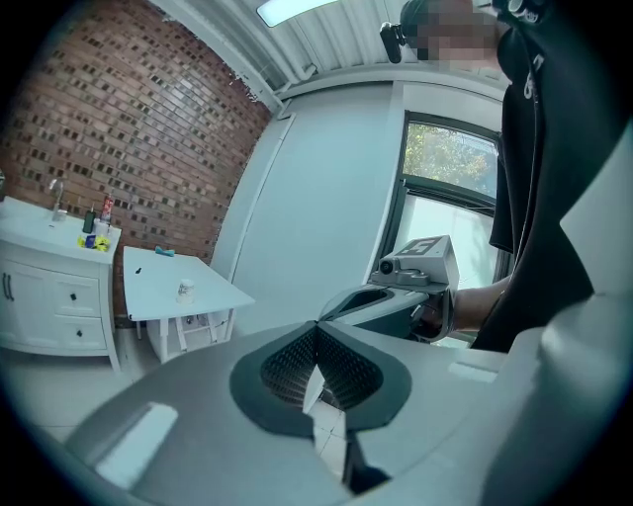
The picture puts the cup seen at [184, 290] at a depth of 46.0 cm.
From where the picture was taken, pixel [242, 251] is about 112.5 cm away.
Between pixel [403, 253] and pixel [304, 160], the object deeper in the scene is pixel [304, 160].
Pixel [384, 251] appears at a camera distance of 88.6 cm.
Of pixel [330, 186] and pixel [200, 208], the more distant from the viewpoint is pixel [200, 208].
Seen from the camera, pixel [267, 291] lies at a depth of 97.4 cm.
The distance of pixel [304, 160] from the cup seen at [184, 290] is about 109.8 cm.
